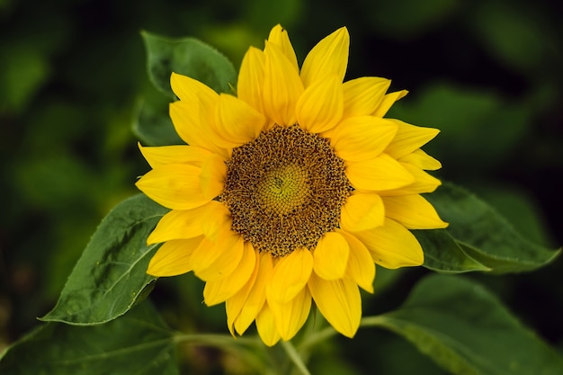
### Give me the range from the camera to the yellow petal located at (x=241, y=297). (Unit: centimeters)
48.7

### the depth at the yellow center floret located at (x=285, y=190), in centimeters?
52.2

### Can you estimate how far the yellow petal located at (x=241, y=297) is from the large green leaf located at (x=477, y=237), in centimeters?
12.7

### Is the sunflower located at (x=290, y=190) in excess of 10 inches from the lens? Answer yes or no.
Yes

